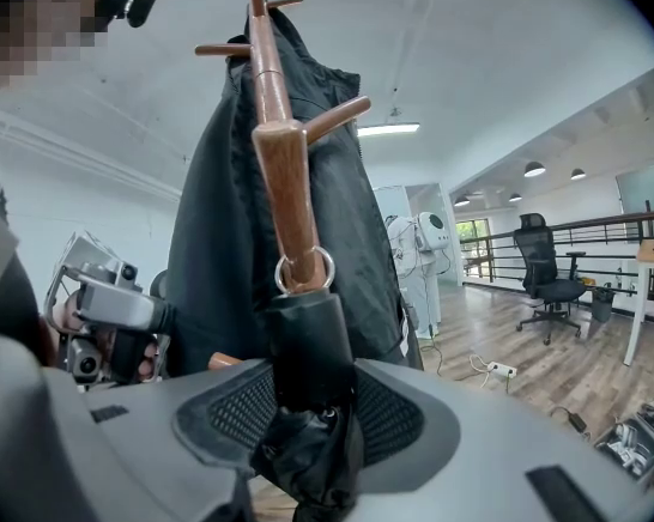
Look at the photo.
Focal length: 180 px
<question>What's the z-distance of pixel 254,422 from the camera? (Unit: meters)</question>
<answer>about 0.063 m</answer>
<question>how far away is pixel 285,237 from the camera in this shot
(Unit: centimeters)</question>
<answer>about 8.9 cm</answer>
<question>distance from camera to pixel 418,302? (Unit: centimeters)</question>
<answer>about 194.0 cm</answer>
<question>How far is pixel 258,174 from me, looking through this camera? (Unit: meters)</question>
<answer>about 0.170 m</answer>
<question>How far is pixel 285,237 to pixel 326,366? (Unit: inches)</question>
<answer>about 2.8 in</answer>
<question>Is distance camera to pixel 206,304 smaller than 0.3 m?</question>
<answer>yes</answer>
